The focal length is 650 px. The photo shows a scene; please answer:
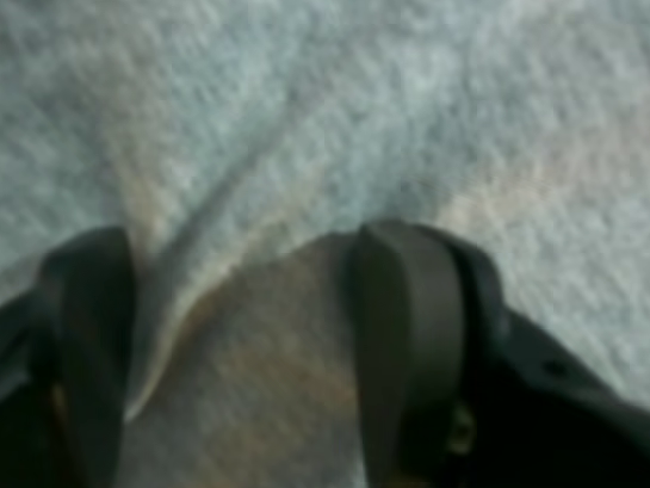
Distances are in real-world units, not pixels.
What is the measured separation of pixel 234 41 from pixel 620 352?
0.306 feet

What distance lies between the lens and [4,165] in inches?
4.33

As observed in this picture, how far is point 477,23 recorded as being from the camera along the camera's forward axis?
12.4 cm

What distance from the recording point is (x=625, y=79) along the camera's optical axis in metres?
0.128

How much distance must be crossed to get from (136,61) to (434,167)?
0.057 meters

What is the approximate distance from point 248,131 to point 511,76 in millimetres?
49

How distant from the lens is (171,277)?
0.113m

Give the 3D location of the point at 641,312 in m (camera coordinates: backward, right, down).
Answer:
(-0.129, 0.060, 0.013)

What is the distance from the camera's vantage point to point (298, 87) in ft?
0.389

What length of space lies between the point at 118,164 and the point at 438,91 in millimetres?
58

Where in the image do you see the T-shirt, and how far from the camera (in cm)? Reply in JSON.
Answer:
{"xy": [439, 73], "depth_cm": 12.2}

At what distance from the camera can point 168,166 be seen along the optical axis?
113 millimetres

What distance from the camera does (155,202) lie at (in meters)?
0.112

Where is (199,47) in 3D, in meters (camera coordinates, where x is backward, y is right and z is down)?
(-0.120, -0.023, -0.036)

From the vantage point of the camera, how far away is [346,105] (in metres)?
0.118
